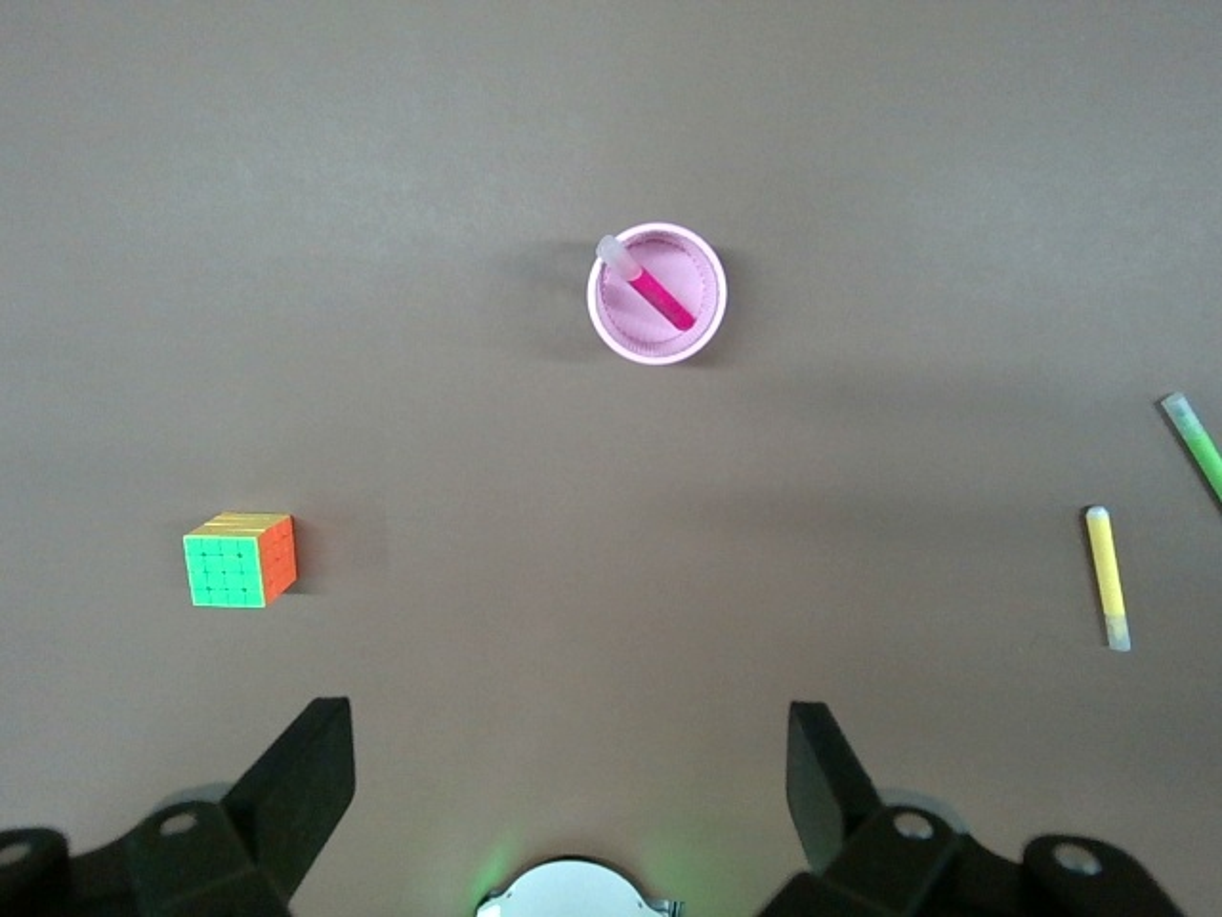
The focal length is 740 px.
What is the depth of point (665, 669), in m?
0.65
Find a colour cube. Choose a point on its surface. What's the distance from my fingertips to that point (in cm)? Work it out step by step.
Where the fingertips would meet: at (569, 746), depth ≈ 16.4 cm
Colour cube: at (239, 554), depth ≈ 57.0 cm
Ahead = object depth − fingertip depth = 57.0 − 16.4 = 40.6 cm
Right of the fingertips ≈ -28.1 cm
Down from the fingertips ≈ 0.6 cm
Straight-line distance = √(ahead² + right² + down²) = √(40.6² + (-28.1)² + 0.6²) = 49.4 cm
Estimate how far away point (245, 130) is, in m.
0.55
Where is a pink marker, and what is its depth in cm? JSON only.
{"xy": [613, 253], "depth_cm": 45.9}
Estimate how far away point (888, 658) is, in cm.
63.6
